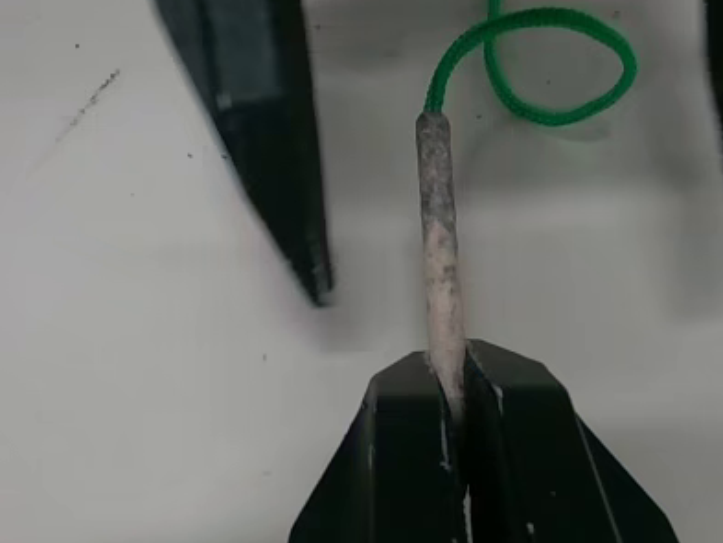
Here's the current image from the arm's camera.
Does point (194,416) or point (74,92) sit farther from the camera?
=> Point (74,92)
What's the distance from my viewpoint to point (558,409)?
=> Around 0.07 m
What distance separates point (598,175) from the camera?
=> Around 0.12 m
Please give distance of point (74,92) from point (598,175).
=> Around 0.10 m
